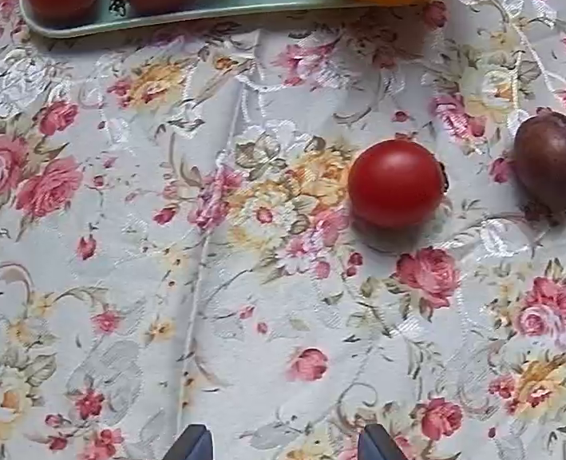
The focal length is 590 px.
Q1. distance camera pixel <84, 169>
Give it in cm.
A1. 23.4 cm

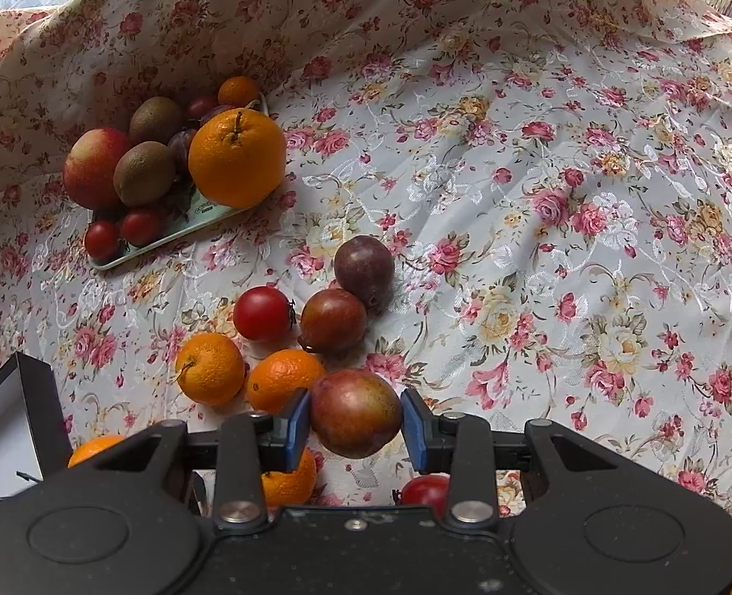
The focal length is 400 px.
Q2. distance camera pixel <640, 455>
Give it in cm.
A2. 17.2 cm

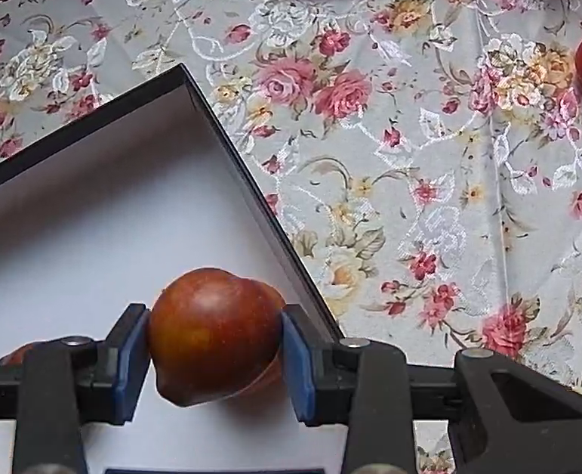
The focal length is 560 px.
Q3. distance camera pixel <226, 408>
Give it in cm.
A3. 21.9 cm

